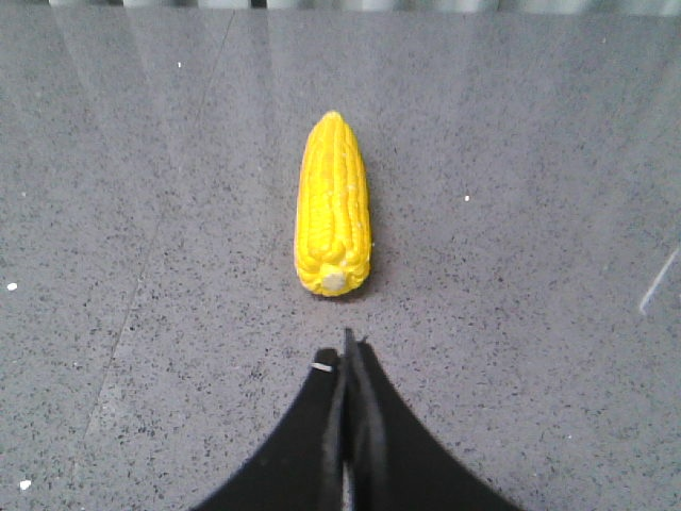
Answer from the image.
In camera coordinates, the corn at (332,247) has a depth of 301 mm.
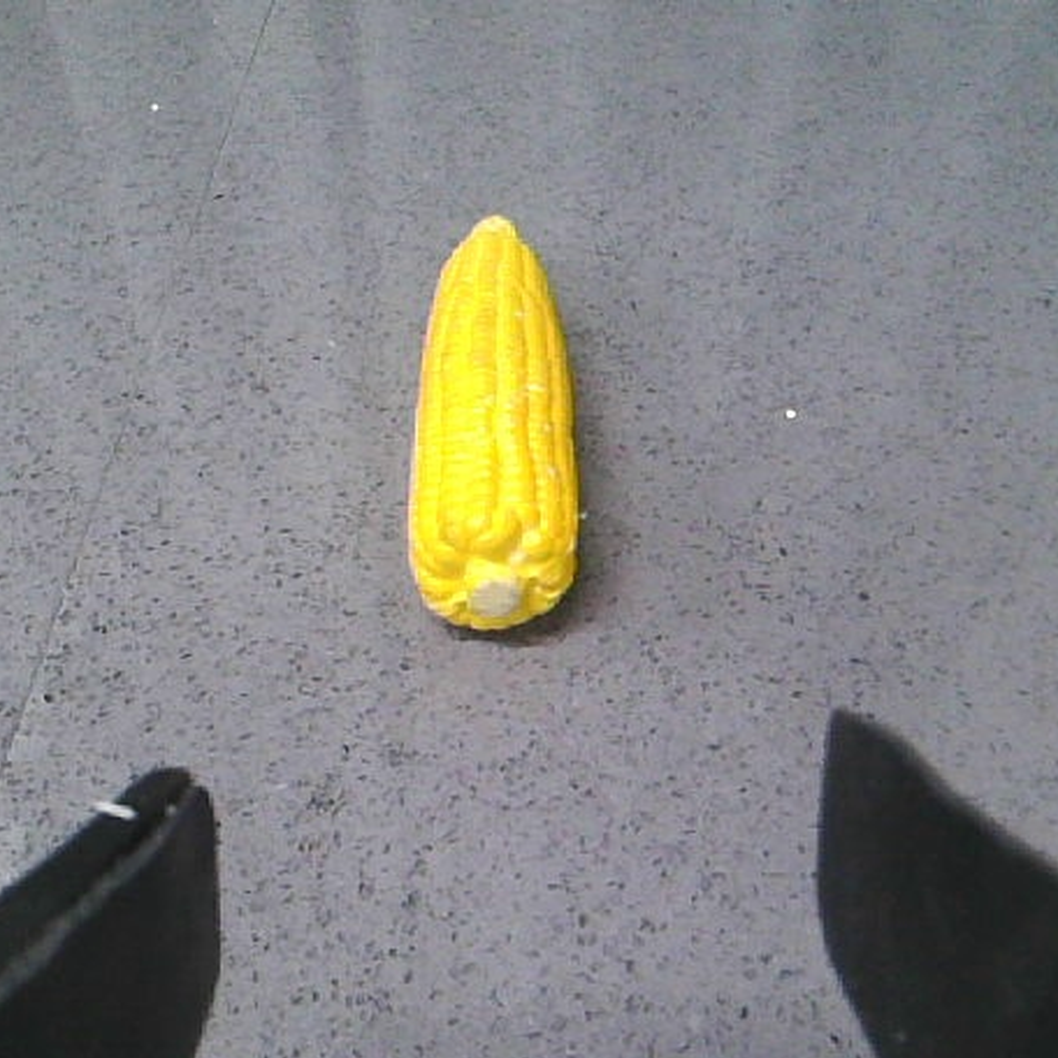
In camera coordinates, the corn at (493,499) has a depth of 298 mm.
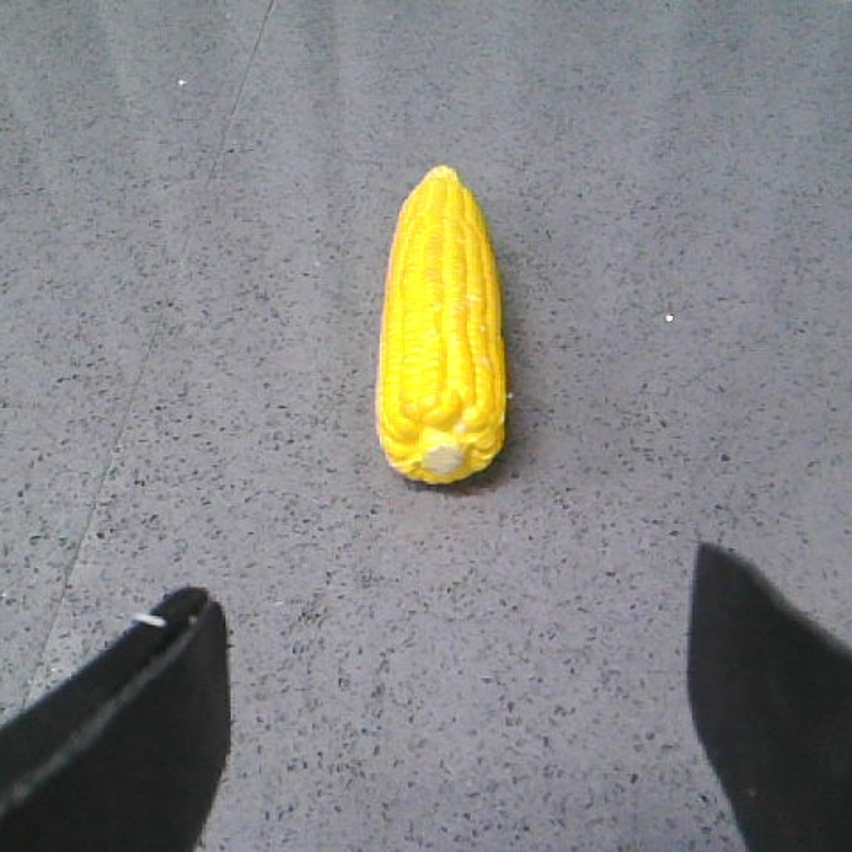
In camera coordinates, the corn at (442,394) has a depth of 295 mm.
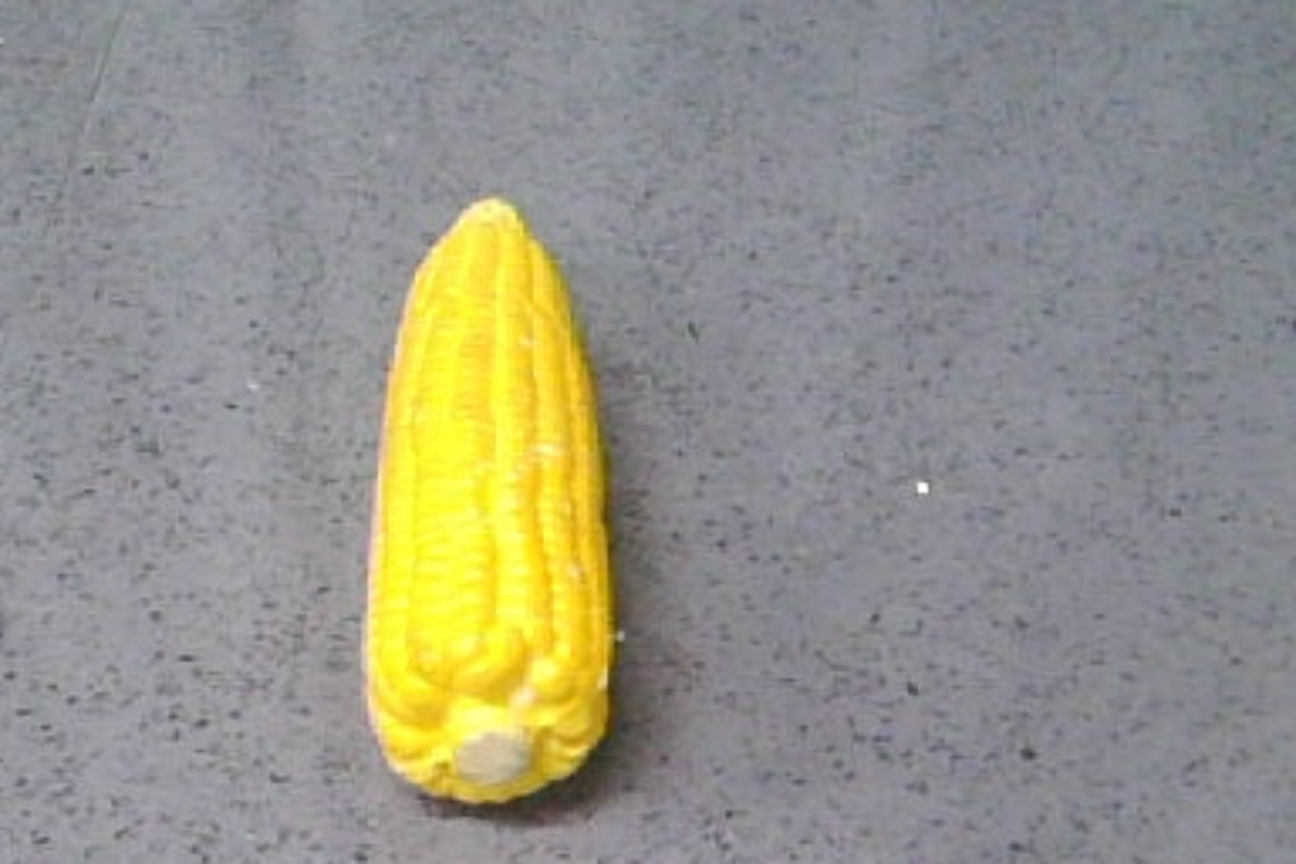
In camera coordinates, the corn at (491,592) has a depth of 299 mm.
